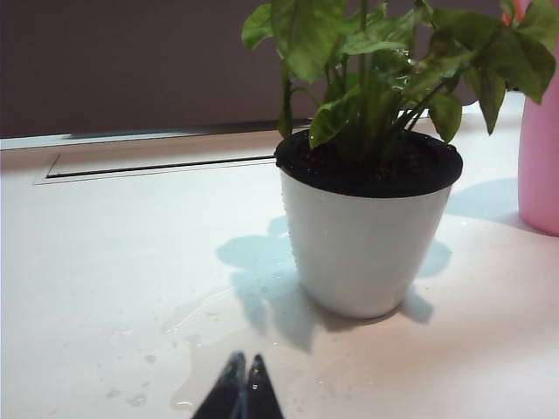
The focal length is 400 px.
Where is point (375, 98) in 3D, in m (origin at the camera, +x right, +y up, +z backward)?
(0.058, 0.075, -0.263)

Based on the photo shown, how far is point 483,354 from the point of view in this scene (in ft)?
0.961

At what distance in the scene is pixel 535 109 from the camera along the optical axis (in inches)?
15.40

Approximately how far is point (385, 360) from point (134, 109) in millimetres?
567

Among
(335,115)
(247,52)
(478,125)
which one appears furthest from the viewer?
(478,125)

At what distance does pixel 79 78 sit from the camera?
617mm

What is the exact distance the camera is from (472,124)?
2.587ft

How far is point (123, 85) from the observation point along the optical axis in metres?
0.638

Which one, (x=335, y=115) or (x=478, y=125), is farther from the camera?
(x=478, y=125)

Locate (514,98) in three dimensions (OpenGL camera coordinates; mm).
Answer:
(554, 275, -972)

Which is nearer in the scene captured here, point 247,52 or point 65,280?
point 65,280

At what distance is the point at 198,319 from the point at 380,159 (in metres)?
0.190

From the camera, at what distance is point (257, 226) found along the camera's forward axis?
1.463 feet

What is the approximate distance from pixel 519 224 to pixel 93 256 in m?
0.461

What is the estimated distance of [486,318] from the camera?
0.326m

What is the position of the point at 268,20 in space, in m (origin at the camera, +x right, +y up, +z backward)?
(-0.012, 0.121, -0.253)

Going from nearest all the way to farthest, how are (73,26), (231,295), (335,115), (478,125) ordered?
(335,115), (231,295), (73,26), (478,125)

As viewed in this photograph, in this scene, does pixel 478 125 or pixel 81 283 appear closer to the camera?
pixel 81 283

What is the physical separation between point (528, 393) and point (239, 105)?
1.926 ft

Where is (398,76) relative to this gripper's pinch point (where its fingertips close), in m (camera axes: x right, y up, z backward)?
(0.068, 0.109, -0.116)

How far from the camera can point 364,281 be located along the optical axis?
0.289 m

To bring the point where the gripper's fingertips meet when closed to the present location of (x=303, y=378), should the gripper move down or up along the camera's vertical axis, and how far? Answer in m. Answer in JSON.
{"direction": "down", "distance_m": 0.077}

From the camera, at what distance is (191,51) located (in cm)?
63.7

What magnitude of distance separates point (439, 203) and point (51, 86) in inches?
24.03

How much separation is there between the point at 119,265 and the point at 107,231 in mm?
69

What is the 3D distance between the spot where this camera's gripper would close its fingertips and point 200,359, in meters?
0.210

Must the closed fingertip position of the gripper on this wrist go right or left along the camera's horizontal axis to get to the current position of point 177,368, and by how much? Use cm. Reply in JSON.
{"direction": "left", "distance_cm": 6.7}
